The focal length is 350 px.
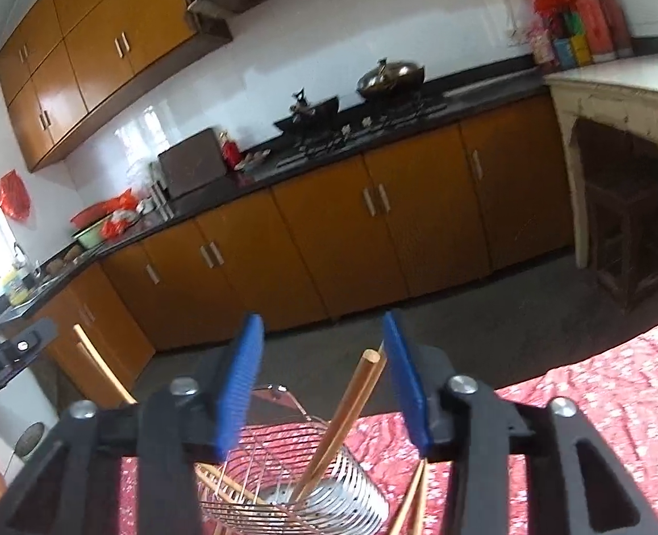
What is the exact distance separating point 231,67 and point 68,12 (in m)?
1.080

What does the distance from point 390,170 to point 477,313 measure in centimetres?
65.1

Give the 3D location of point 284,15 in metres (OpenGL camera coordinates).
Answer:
(-0.221, 1.262, -1.419)

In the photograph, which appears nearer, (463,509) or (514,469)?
(463,509)

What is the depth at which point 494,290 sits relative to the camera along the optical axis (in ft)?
4.451

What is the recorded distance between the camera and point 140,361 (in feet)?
5.764

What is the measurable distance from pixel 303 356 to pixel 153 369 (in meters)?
0.955

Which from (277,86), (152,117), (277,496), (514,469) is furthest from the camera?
(152,117)

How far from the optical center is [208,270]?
5.029 feet

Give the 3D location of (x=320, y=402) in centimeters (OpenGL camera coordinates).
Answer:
(-3.1, -50.0, -122.7)

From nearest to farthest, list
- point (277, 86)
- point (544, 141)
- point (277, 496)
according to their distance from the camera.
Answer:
point (277, 496), point (544, 141), point (277, 86)

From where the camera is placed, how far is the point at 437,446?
67 millimetres

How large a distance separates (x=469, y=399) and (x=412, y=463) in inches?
11.29

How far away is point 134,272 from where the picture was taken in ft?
5.293

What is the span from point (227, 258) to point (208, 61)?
1.095 m

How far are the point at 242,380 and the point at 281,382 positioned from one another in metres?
1.390

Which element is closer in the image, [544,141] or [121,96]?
[544,141]

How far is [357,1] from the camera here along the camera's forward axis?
134.5 cm

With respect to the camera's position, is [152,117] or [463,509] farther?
[152,117]

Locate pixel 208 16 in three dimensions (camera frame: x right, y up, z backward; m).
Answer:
(-0.572, 1.166, -1.260)

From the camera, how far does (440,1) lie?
4.219 ft

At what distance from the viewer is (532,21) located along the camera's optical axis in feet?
4.050

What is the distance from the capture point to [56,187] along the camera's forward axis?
6.209ft
